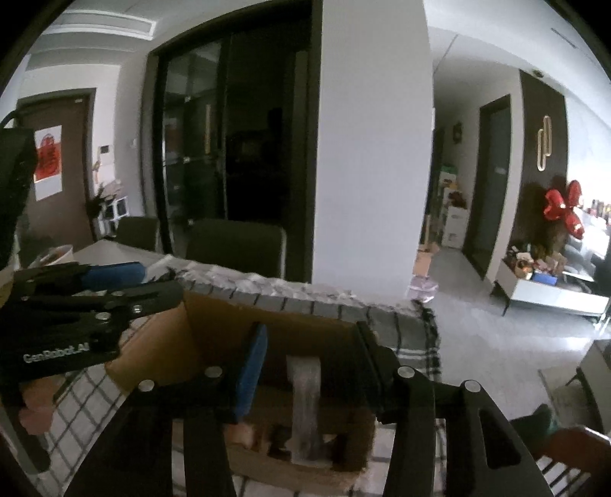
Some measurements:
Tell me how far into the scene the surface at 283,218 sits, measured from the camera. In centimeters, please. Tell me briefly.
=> Along the camera's viewing axis, the surface at 283,218 is 155.6 cm out.
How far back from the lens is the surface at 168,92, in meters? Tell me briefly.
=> Measured from the camera, the surface at 168,92 is 1.265 m away.
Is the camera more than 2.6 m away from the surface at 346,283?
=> no
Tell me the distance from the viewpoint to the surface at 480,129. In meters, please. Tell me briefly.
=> From where the picture was taken, the surface at 480,129 is about 2.048 m away.
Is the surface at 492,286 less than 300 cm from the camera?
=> yes
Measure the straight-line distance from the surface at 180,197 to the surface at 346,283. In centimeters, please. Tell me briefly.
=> Taking depth into account, the surface at 180,197 and the surface at 346,283 are 144.9 cm apart.
